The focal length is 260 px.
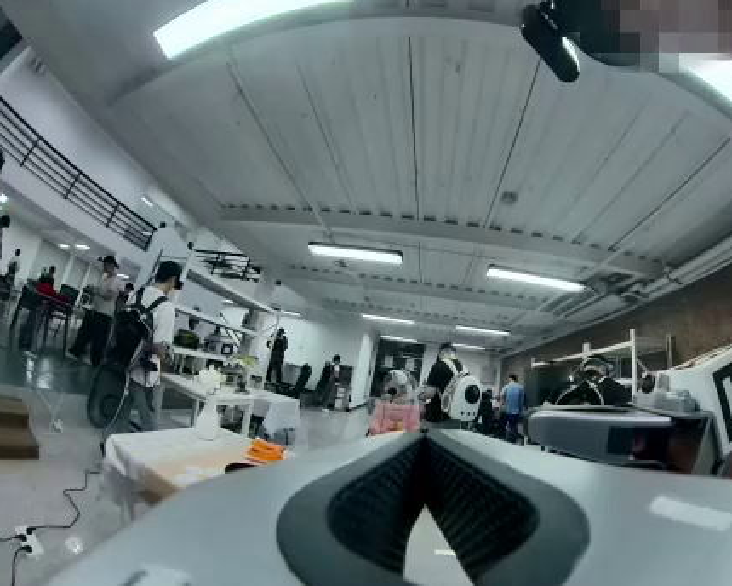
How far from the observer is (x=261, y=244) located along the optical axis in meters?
4.383

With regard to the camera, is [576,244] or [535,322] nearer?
[576,244]

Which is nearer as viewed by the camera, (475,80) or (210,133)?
(475,80)

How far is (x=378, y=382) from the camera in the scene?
17.430 feet

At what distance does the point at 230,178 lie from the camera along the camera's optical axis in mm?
2782

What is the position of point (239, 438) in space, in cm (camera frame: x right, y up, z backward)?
(-64.0, -68.6, -112.9)

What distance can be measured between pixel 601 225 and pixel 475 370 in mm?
3910

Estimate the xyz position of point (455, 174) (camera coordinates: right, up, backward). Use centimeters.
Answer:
(73.5, 104.0, -202.8)

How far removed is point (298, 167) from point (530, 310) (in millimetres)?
4228

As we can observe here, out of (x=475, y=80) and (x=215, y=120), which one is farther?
(x=215, y=120)

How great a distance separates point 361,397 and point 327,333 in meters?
1.555

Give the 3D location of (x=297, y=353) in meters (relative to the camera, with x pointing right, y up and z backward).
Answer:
(-1.503, -1.280, -5.527)

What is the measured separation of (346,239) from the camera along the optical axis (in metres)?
3.572

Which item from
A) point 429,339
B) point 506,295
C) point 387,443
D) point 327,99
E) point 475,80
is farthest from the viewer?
point 429,339

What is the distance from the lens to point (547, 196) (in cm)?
188.0

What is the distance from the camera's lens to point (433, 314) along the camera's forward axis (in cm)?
513.3

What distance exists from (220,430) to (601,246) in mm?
3777

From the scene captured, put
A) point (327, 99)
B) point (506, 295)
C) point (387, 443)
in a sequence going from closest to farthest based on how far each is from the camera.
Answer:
point (387, 443) → point (327, 99) → point (506, 295)

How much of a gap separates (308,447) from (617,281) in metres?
5.012

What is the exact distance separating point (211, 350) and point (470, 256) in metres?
3.672

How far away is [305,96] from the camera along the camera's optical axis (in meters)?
1.652

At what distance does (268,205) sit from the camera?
3.199 meters

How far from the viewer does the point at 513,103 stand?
1.258m
